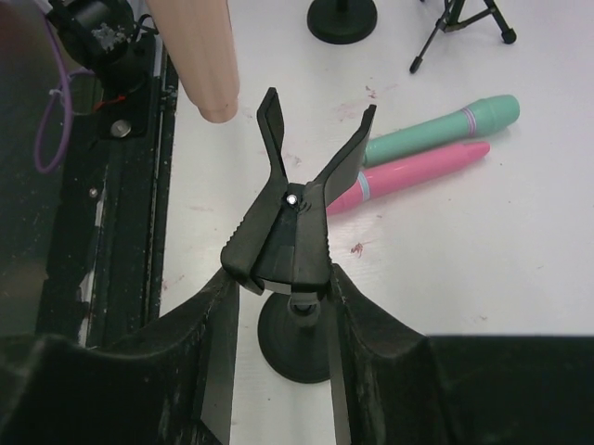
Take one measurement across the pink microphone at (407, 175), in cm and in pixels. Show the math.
Actual span ≈ 3.4 cm
Opposite edges: (401, 159), (411, 186)
Apparent span = √((411 − 401)² + (186 − 159)²) = 29 px
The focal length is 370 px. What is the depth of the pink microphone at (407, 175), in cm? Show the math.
Distance from the camera = focal length × actual span / apparent span = 370 × 3.4 / 29 = 43.4 cm
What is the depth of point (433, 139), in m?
0.45
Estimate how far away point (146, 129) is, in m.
0.51
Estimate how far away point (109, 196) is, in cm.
47.8
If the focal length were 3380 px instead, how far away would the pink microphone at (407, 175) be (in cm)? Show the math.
Distance from the camera = focal length × actual span / apparent span = 3380 × 3.4 / 29 = 396.3 cm
